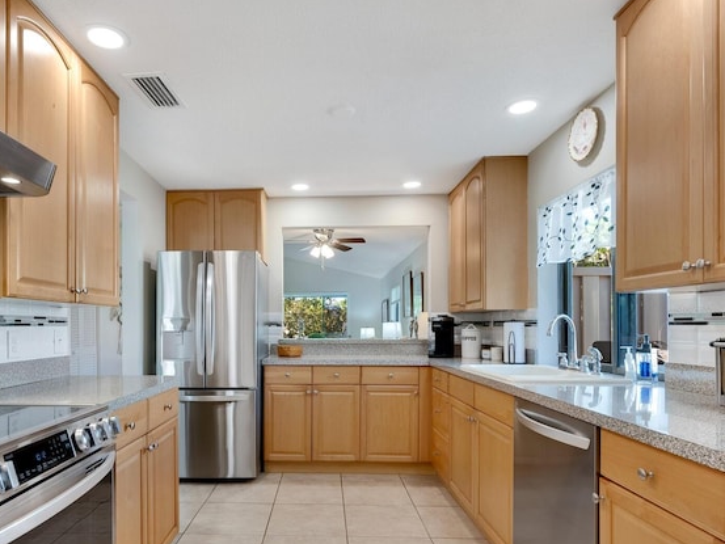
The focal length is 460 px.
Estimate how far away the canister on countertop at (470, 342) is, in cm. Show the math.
Opposite edges: (470, 323), (470, 361)
Actual size ≈ 30.2 cm
Size in the image = 361 - 323 = 38 px
Distance = focal length · actual size / size in the image = 460 · 30.2 / 38 = 365.6 cm
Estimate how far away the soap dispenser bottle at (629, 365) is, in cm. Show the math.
Opposite edges: (627, 346), (632, 380)
Actual size ≈ 16.2 cm
Size in the image = √((632 - 627)² + (380 - 346)²) = 34 px
Distance = focal length · actual size / size in the image = 460 · 16.2 / 34 = 219.2 cm
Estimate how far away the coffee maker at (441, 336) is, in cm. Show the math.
Opposite edges: (442, 314), (441, 358)
Actual size ≈ 37.2 cm
Size in the image = √((442 - 441)² + (358 - 314)²) = 44 px
Distance = focal length · actual size / size in the image = 460 · 37.2 / 44 = 388.9 cm
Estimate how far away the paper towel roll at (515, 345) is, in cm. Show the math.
Opposite edges: (514, 321), (514, 364)
Actual size ≈ 29.1 cm
Size in the image = 364 - 321 = 43 px
Distance = focal length · actual size / size in the image = 460 · 29.1 / 43 = 311.3 cm
